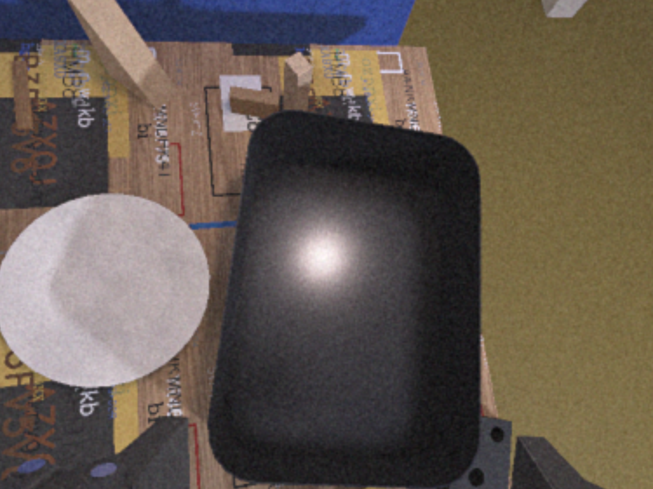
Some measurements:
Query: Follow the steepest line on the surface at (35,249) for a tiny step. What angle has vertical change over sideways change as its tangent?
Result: 14°
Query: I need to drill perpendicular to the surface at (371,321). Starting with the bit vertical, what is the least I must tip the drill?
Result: 0°
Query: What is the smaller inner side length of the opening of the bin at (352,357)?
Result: 26.8cm
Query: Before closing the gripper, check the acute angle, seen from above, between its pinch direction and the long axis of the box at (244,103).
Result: 1°
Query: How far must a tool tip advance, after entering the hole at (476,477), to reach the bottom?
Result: 1.9cm
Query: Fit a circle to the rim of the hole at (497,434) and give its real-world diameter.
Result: 1.9cm
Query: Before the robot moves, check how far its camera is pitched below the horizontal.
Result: 72°
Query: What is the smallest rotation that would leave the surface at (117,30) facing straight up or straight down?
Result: 60°
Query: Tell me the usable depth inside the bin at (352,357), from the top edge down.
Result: 11.5cm
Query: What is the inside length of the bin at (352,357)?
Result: 38.6cm
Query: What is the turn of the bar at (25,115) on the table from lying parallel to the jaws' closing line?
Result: 74°
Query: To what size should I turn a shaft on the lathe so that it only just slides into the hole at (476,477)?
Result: 2.1cm
